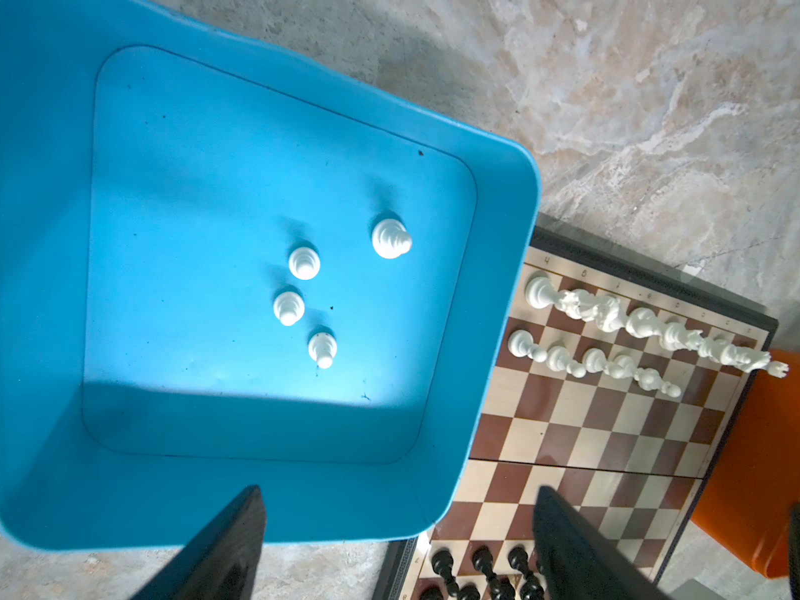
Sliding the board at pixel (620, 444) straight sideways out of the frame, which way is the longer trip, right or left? left
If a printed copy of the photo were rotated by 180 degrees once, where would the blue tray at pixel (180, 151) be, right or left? right
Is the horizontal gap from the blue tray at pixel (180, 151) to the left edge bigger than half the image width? no
